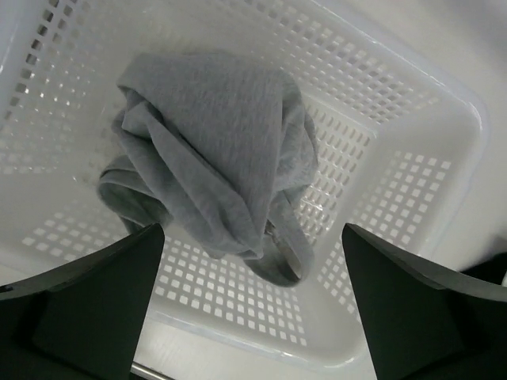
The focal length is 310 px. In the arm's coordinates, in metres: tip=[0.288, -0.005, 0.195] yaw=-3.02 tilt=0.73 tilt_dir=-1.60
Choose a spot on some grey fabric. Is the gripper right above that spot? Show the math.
Grey fabric: pixel (214, 127)
Going straight down, the gripper lands at: (238, 197)
Gap right in the image ≈ -0.017 m
Gap up in the image ≈ 0.053 m
Image right, in the arm's axes = (cos(yaw), sin(yaw)) = (cos(-3.02), sin(-3.02)) = (-0.993, -0.121)
Image up, in the arm's axes = (-sin(yaw), cos(yaw)) = (0.121, -0.993)
Move = gap right × image right + gap up × image up = -0.017 × (-0.993, -0.121) + 0.053 × (0.121, -0.993) = (0.023, -0.051) m
Target = tip + move = (0.288, -0.005) + (0.023, -0.051) = (0.311, -0.056) m
Length of the move = √(0.023² + (-0.051)²) = 0.056 m
Lined up (within 0.02 m)? 0.056 ≥ 0.02, so no
